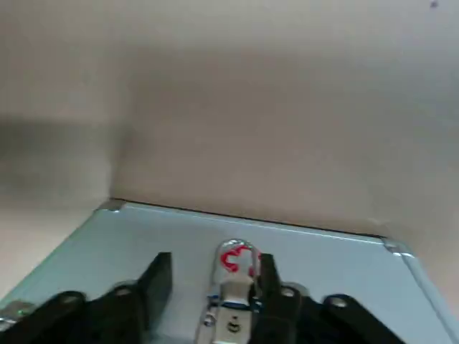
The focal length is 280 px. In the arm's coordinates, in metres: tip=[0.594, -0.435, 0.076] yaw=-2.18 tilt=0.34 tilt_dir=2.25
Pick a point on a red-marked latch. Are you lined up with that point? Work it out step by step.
Red-marked latch: at (237, 261)
Going straight down, the gripper lands at: (231, 197)
Gap right in the image: about 0.011 m
Gap up in the image: about -0.008 m
Image right, in the arm's axes = (cos(yaw), sin(yaw)) = (cos(-2.18), sin(-2.18)) = (-0.572, -0.820)
Image up, in the arm's axes = (-sin(yaw), cos(yaw)) = (0.820, -0.572)
Move = gap right * image right + gap up * image up = 0.011 * (-0.572, -0.820) + (-0.008) * (0.820, -0.572) = (-0.013, -0.004) m
Goal = tip + move = (0.594, -0.435) + (-0.013, -0.004) = (0.581, -0.439) m
Length of the move = sqrt((-0.013)^2 + (-0.004)^2) = 0.014 m
Lined up (within 0.02 m)? 0.014 < 0.02, so yes
